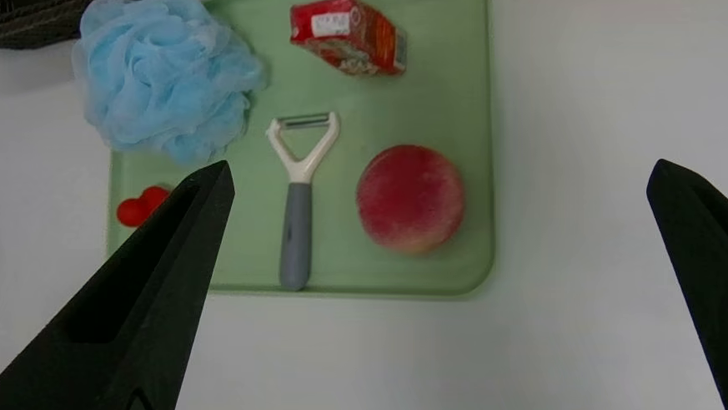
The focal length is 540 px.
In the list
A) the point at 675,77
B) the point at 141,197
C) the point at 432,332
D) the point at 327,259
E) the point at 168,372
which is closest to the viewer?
the point at 168,372

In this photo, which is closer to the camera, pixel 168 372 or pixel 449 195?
pixel 168 372

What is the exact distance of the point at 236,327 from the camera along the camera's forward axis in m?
0.469

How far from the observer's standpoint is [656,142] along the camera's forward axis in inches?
13.08

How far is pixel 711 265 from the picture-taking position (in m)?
0.089

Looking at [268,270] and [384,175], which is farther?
[268,270]

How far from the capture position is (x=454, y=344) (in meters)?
0.382

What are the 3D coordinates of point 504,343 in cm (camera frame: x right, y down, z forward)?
(9.6, 9.5, 36.7)

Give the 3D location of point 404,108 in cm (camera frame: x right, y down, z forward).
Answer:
(3.1, -7.3, 41.2)

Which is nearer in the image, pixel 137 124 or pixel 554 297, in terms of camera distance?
pixel 554 297

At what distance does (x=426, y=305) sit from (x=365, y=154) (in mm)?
125

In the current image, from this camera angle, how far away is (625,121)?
341mm

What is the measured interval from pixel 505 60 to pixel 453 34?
4.6cm

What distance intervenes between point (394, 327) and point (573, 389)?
130mm

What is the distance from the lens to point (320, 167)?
44.1cm

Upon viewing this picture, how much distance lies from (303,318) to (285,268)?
47 mm

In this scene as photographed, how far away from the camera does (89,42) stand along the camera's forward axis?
16.64 inches

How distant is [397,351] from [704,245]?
1.075 feet

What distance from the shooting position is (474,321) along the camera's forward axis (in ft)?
1.236

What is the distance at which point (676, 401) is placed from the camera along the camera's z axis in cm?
31.7

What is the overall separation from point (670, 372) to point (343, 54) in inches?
11.55

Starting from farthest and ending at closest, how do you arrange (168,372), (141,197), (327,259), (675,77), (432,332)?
(141,197) > (327,259) > (432,332) > (675,77) > (168,372)

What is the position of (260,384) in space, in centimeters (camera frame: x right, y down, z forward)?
(-8.5, 14.9, 45.4)
